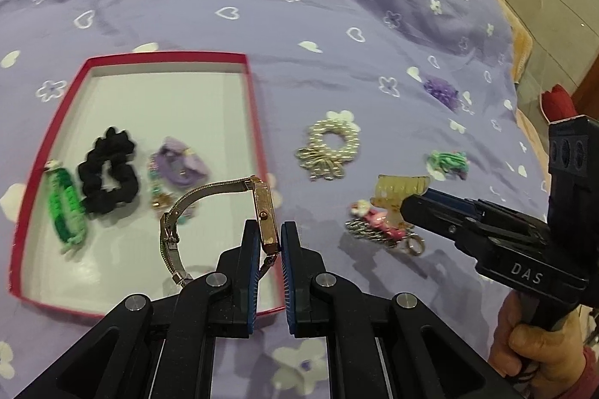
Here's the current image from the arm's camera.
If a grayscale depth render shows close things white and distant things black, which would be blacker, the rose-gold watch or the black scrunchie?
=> The black scrunchie
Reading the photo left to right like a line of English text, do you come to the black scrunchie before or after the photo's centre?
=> Before
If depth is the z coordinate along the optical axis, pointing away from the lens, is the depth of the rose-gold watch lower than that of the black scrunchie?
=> Yes
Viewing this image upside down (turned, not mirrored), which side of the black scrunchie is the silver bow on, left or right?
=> Left
